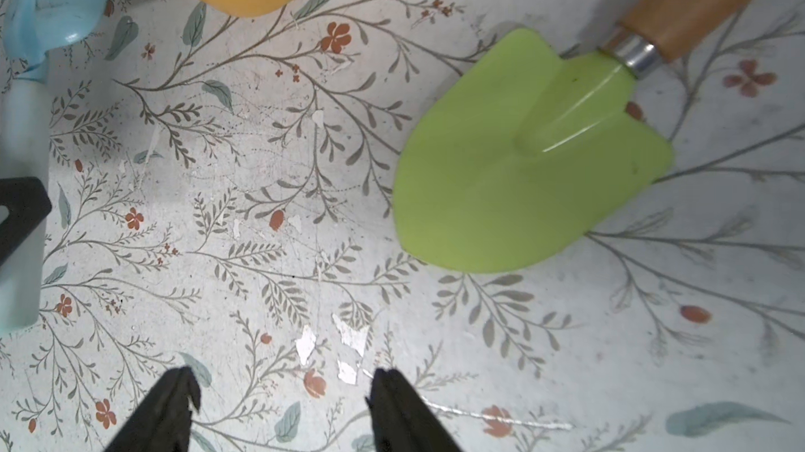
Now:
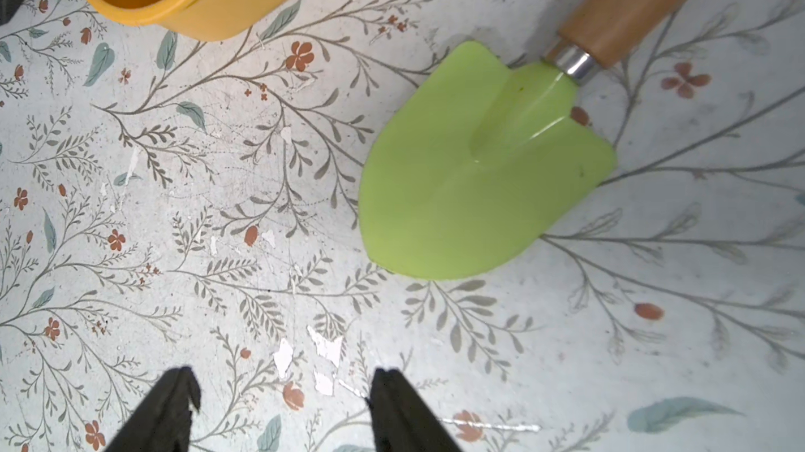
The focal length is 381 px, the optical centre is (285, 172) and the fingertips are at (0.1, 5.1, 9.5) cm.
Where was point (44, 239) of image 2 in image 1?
[58, 215]
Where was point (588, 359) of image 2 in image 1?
[628, 360]
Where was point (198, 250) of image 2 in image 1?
[220, 232]
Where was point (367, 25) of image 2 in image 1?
[410, 8]
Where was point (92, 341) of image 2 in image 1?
[105, 319]
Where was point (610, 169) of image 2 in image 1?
[665, 167]
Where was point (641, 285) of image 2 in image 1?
[689, 287]
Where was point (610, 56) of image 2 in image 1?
[676, 48]
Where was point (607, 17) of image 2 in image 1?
[678, 7]
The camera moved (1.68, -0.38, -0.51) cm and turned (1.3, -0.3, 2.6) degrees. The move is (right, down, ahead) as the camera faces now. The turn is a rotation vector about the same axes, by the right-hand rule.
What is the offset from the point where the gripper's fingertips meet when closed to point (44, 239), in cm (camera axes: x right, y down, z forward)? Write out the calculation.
In image 1: (58, 215)
Lens distortion: small
With the camera's turn undone = (58, 215) rotated by (-1.3, 0.3, -2.6) degrees = (62, 234)
Shift in x = 62 - 44 = 18 px
Pixels from centre = 62 - 285 = -223 px
Depth = (focal length * move right - pixels from centre * move ahead) / shift = (381 * 1.68 - (-223) * (-0.51)) / 18 = (640.08 - 113.73) / 18 = 526.35 / 18 = 29.2 cm
Right of the camera ~ -18.4 cm
Down from the camera ~ 4.8 cm
Offset = (right, down, depth) - fingertips = (-18.4, 4.8, 29.2) - (0.1, 5.1, 9.5) = (-18.5, -0.3, 19.7) cm
Between the fingers? no
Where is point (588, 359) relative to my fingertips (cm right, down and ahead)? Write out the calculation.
In image 1: (628, 360)
Lens distortion: small
With the camera's turn undone = (628, 360) rotated by (-1.3, 0.3, -2.6) degrees = (644, 356)
Shift in x = 644 - 588 = 56 px
Pixels from centre = 644 - 285 = 359 px
Depth = (focal length * move right - pixels from centre * move ahead) / shift = (381 * 1.68 - 359 * (-0.51)) / 56 = (640.08 - (-183.09)) / 56 = 823.17 / 56 = 14.7 cm
Right of the camera ~ 11.8 cm
Down from the camera ~ 6.8 cm
Offset = (right, down, depth) - fingertips = (11.8, 6.8, 14.7) - (0.1, 5.1, 9.5) = (11.7, 1.7, 5.2) cm
Between the fingers? no
